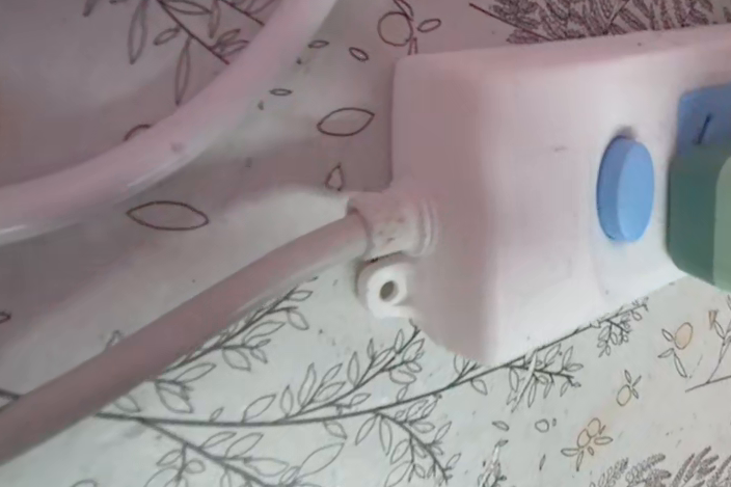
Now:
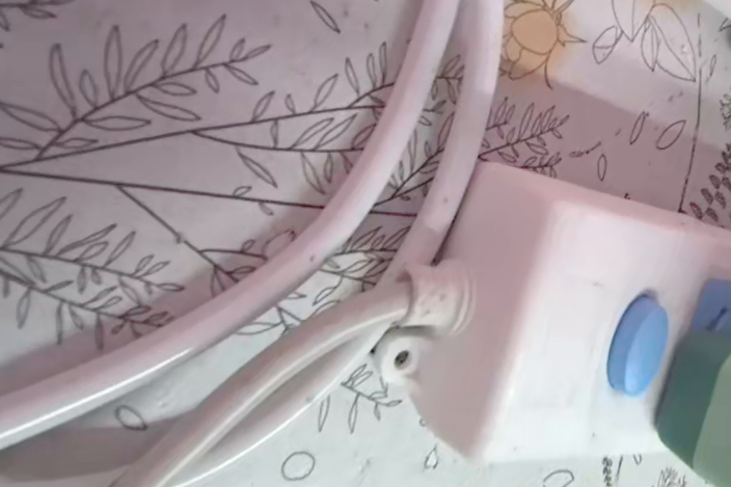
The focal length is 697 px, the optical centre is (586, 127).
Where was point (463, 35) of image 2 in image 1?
out of view
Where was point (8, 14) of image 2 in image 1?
out of view
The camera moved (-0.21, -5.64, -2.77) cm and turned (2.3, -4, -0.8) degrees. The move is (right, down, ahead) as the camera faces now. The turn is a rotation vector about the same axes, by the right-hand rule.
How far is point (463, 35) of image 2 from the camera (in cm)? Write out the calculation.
Same point in image 1: out of view, so can't triangulate
Depth ≈ 14.6 cm
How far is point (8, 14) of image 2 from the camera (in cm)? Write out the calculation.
Same point in image 1: out of view, so can't triangulate
Depth ≈ 10.0 cm
